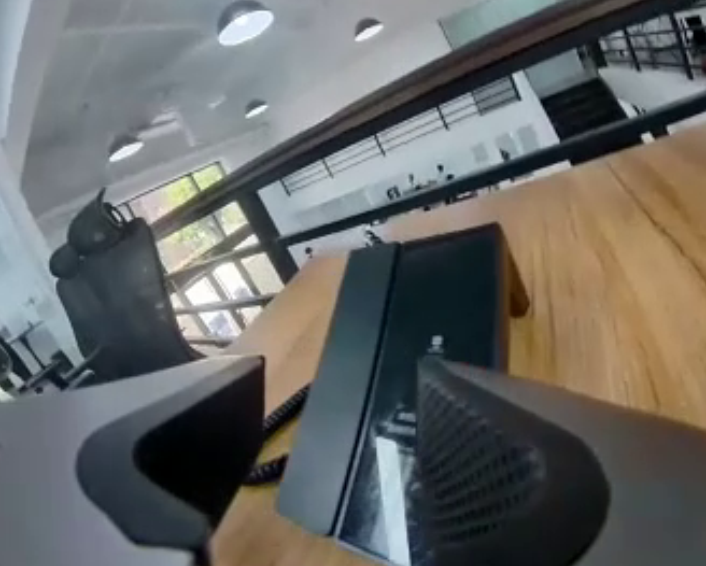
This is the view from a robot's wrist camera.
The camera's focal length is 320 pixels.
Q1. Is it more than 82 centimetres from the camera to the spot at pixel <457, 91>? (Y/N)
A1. N.

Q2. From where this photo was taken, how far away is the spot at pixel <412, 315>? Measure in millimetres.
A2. ~220 millimetres.

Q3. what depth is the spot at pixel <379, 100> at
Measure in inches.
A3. ~22.0 inches.

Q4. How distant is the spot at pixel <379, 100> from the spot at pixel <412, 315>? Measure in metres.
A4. ~0.504 metres.

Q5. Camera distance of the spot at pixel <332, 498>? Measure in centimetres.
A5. ~18.2 centimetres.

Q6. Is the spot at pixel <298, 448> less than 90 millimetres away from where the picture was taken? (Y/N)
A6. N.

